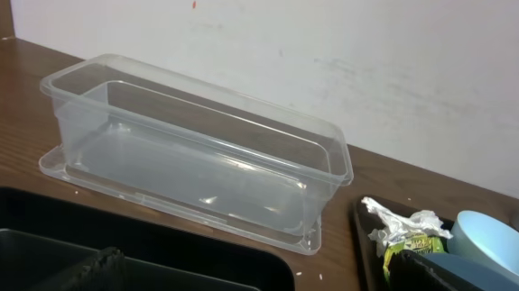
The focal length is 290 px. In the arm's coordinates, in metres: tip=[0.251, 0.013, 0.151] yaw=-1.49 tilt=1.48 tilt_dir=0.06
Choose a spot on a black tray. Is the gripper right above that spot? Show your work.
Black tray: at (207, 279)
Spot straight below the gripper: below the image
Gap right in the image ~ -0.001 m
Gap up in the image ~ 0.106 m
Image right, in the arm's axes = (cos(yaw), sin(yaw)) = (cos(-1.49), sin(-1.49)) = (0.081, -0.997)
Image up, in the arm's axes = (-sin(yaw), cos(yaw)) = (0.997, 0.081)
Move = gap right * image right + gap up * image up = -0.001 * (0.081, -0.997) + 0.106 * (0.997, 0.081) = (0.106, 0.010) m
New position = tip + move = (0.251, 0.013) + (0.106, 0.010) = (0.357, 0.023) m
Length of the move = sqrt(0.106**2 + 0.010**2) = 0.106 m
Lined up (within 0.02 m)? 0.106 >= 0.02, so no
